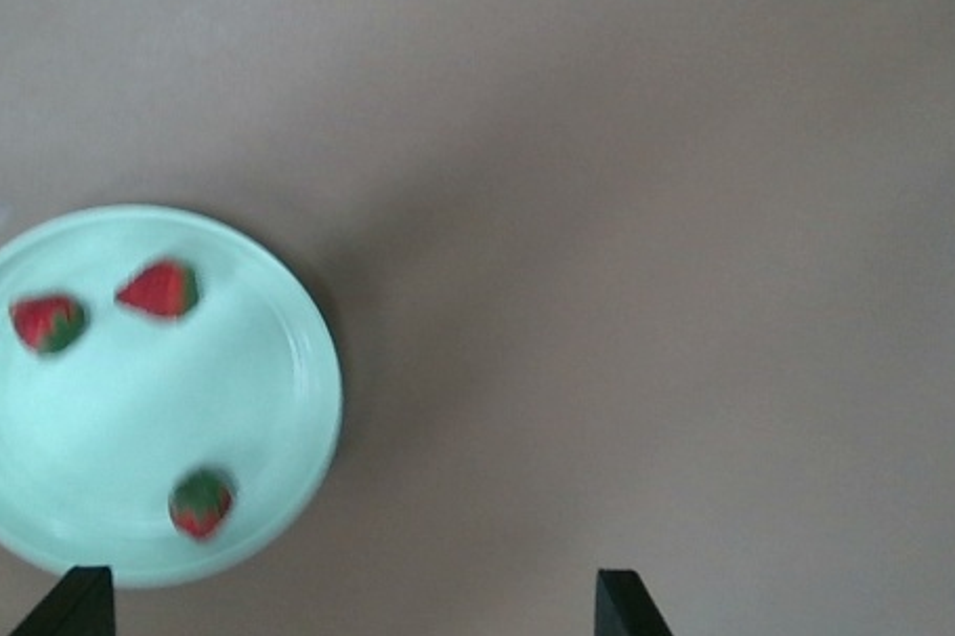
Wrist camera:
Question: Test item: indicate whether the plate at (120, 418) is located left or right of the gripper. Write null for anything that's not in the picture.
Answer: Left.

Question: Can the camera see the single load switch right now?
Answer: No.

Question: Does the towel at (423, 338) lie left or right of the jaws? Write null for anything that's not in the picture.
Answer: null

Question: The berries at (49, 320) are on the left or the right of the end effector? Write null for anything that's not in the picture.
Answer: Left.

